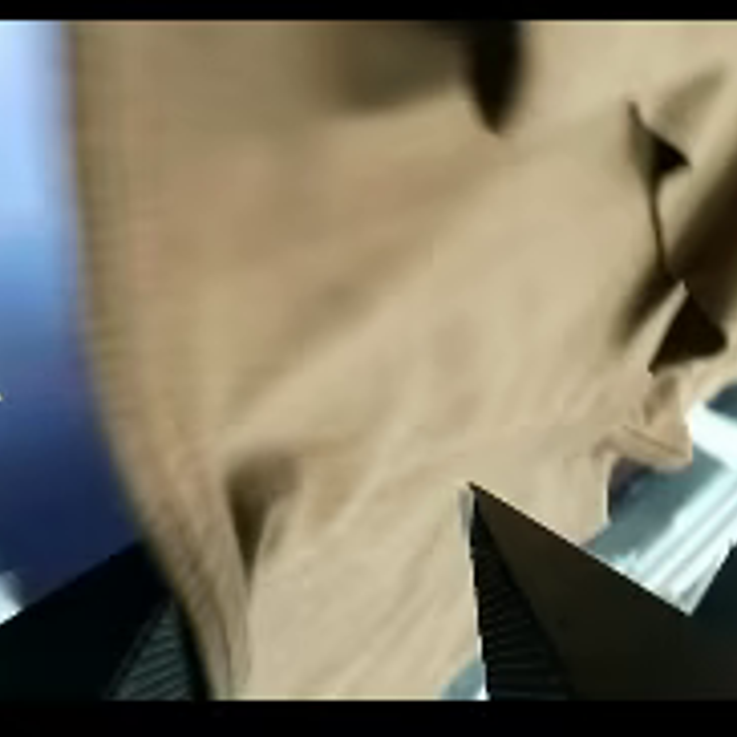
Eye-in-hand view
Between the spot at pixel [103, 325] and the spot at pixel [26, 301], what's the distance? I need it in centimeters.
1.5 cm

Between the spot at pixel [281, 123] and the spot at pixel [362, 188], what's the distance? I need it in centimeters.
2.7 cm

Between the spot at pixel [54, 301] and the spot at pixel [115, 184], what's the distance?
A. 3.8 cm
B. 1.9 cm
B.

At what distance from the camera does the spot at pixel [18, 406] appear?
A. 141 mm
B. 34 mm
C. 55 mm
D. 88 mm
A.

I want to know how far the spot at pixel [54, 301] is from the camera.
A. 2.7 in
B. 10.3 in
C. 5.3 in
C.

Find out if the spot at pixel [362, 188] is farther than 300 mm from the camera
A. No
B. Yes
A.

